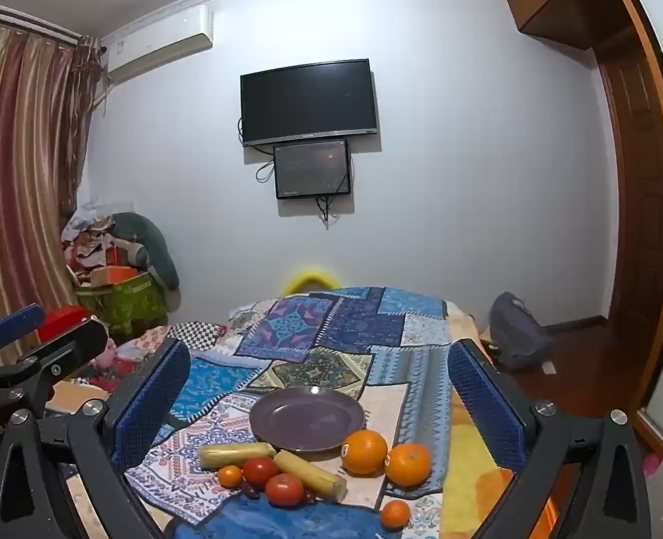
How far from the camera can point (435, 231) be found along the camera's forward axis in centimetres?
161.3

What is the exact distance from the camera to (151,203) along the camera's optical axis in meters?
1.71

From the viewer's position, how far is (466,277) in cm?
165.9

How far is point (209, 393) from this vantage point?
55.9 cm

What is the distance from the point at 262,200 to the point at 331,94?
699 mm

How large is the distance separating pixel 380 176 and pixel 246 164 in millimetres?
747

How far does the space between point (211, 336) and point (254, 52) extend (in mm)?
1595

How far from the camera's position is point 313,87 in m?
1.42

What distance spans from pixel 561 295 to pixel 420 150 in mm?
1354

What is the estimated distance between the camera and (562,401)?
1072 mm

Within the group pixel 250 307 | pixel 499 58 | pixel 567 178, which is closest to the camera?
pixel 250 307

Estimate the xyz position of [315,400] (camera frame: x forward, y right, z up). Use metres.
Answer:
(0.540, -0.029, -0.248)

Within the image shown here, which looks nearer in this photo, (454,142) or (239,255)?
(454,142)

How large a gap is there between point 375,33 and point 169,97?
1.35 meters

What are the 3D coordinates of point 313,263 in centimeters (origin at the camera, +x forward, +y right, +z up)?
(171.0, -10.2, 3.3)

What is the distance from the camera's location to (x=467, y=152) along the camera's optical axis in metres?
1.50

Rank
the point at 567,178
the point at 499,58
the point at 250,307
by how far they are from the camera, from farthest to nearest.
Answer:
the point at 567,178, the point at 499,58, the point at 250,307

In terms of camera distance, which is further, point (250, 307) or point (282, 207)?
point (282, 207)

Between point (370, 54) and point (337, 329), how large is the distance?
151.4 cm

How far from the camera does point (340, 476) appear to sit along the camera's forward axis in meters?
0.36

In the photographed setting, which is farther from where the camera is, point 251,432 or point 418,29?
point 418,29

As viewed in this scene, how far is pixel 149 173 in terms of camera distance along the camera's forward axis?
1.67 metres

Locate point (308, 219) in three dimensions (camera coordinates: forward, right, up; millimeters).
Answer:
(1657, -124, 270)
